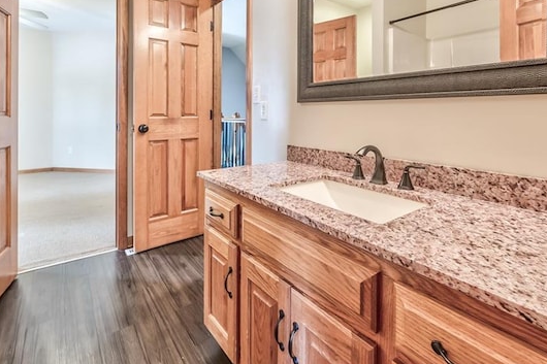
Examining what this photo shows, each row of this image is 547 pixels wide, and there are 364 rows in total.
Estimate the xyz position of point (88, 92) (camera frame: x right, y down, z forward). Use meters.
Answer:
(-3.34, -1.63, 6.04)

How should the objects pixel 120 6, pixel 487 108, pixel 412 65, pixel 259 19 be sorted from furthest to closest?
pixel 120 6 → pixel 259 19 → pixel 412 65 → pixel 487 108

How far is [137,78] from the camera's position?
248cm

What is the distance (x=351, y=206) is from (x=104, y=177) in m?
5.50

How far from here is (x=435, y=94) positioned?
1.11m

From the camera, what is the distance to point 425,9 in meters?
1.14

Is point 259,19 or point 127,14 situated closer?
point 259,19

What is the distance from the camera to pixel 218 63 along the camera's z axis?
9.57 feet

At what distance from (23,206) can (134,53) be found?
259cm

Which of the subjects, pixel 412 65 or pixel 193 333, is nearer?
pixel 412 65

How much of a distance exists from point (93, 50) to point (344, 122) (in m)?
6.04

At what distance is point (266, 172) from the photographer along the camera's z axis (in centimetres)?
147

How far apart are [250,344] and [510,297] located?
932mm

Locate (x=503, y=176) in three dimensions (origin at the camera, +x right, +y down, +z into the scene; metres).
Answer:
(0.68, -0.02, 0.95)

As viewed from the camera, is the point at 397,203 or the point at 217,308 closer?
the point at 397,203

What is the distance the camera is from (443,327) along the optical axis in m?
0.56

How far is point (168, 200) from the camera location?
275 centimetres

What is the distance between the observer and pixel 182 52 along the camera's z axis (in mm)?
2675

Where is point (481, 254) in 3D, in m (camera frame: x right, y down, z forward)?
(0.38, 0.13, 0.59)

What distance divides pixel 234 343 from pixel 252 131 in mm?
1333

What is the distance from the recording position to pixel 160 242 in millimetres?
2732

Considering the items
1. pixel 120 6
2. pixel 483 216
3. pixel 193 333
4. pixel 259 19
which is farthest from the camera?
pixel 120 6

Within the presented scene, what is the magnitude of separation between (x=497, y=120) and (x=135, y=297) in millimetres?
2009
